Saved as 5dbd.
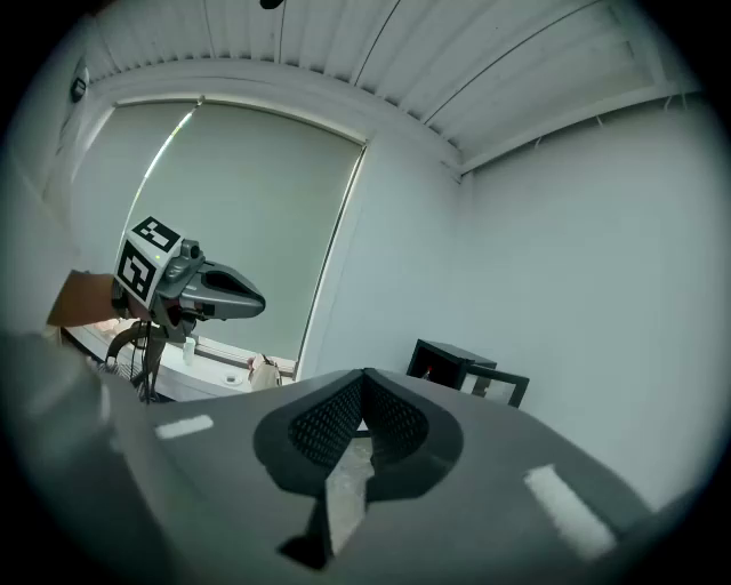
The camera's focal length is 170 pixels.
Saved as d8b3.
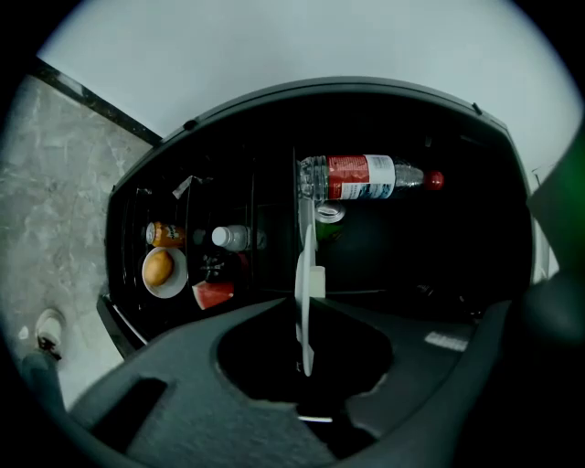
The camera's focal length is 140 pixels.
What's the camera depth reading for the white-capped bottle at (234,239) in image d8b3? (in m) ~0.29 meters
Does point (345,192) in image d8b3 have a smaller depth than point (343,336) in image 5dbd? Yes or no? yes
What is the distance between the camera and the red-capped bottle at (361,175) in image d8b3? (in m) ~0.16 meters
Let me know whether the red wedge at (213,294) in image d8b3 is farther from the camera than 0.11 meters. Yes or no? yes
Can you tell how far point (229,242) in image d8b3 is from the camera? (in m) ~0.28 meters
